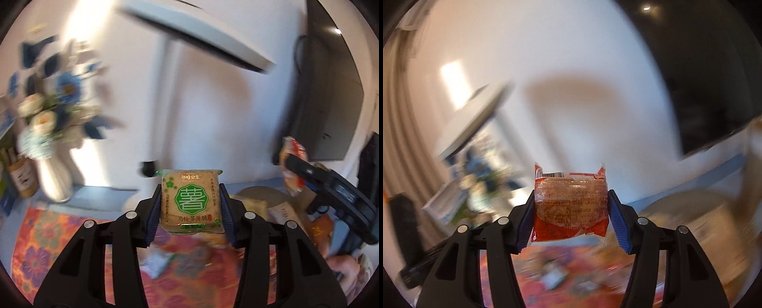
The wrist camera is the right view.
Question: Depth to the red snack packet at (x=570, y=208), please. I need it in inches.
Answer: Approx. 3.8 in.

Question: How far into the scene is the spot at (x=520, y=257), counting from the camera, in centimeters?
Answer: Approx. 34.9 cm.

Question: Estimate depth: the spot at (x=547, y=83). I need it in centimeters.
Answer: Approx. 29.2 cm.

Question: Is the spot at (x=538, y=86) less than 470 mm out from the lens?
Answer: Yes.

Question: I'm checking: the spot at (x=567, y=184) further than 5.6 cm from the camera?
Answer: Yes.

